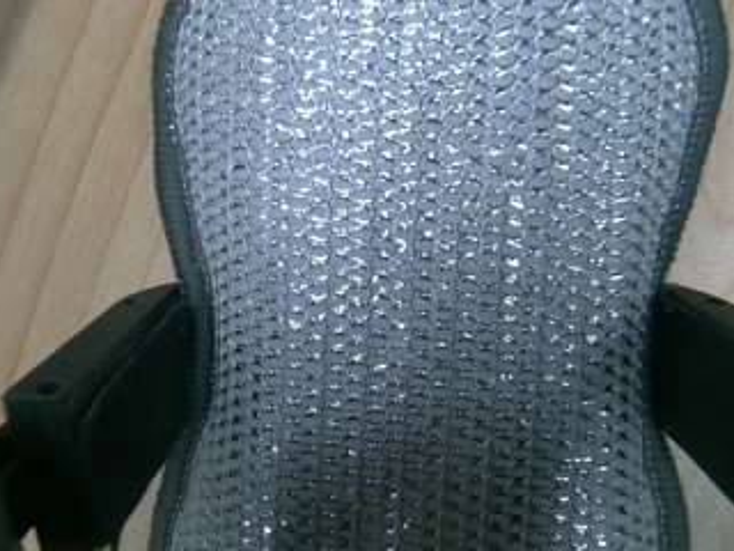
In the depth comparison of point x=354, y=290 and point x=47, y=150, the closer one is point x=354, y=290.
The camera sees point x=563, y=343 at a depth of 3 inches.
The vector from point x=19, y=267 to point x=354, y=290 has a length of 3 inches.
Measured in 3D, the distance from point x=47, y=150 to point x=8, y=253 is 1 inch.
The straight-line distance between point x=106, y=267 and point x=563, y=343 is 4 inches.
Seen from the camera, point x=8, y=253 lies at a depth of 4 inches.
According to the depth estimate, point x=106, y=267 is 4 inches from the camera.
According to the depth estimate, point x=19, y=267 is 4 inches from the camera.
